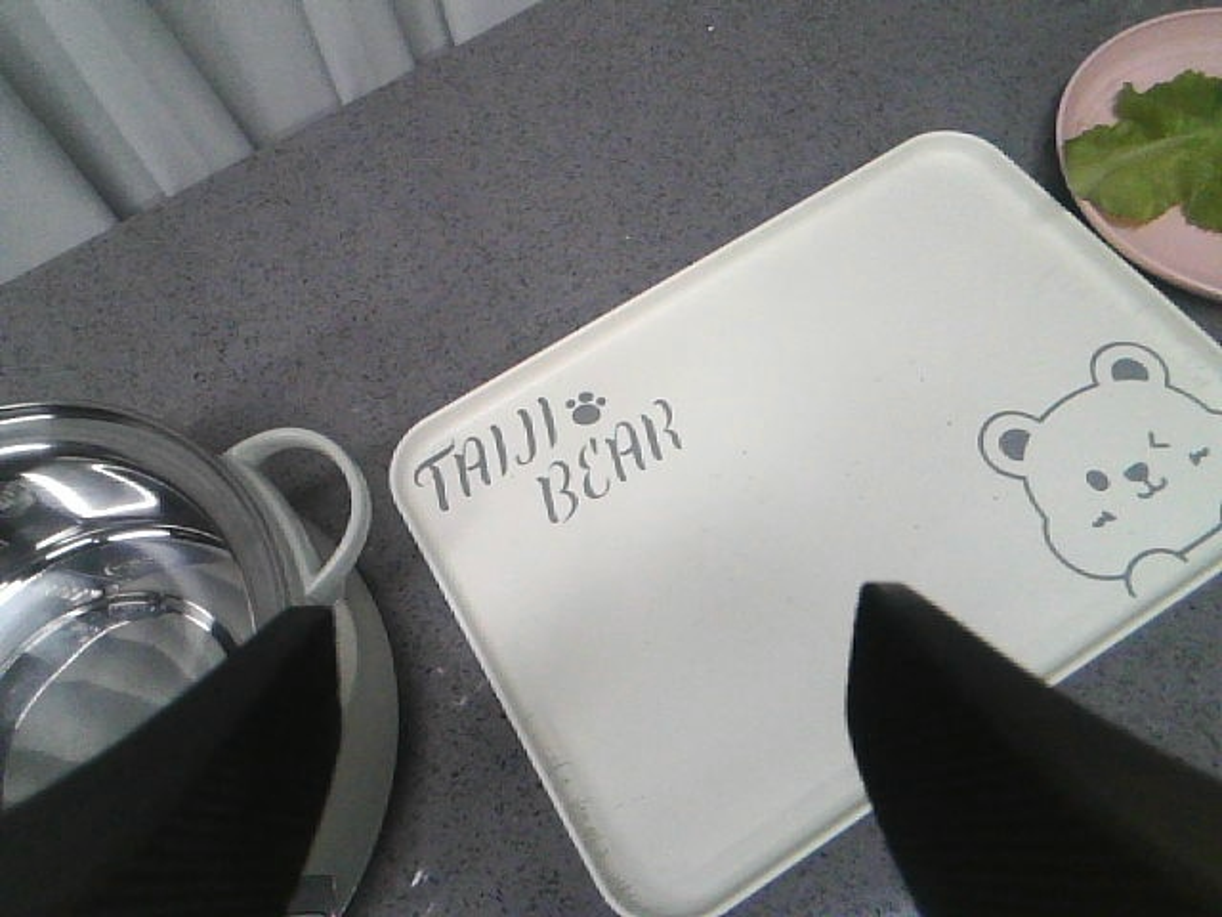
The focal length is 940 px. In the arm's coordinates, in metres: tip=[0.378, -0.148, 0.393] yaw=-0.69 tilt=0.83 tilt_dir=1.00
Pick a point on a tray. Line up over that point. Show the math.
Tray: at (913, 383)
Going straight down, the gripper lands at: (667, 801)
Offset right in the image ~ 0.130 m
Offset up in the image ~ 0.196 m
Image right, in the arm's axes = (cos(yaw), sin(yaw)) = (cos(-0.69), sin(-0.69)) = (0.771, -0.637)
Image up, in the arm's axes = (-sin(yaw), cos(yaw)) = (0.637, 0.771)
Move = offset right * image right + offset up * image up = 0.130 * (0.771, -0.637) + 0.196 * (0.637, 0.771) = (0.225, 0.068) m
Target = tip + move = (0.378, -0.148) + (0.225, 0.068) = (0.603, -0.080) m
Distance to move = sqrt(0.225**2 + 0.068**2) = 0.235 m
Lined up before the move (within 0.02 m)? 0.235 >= 0.02, so no
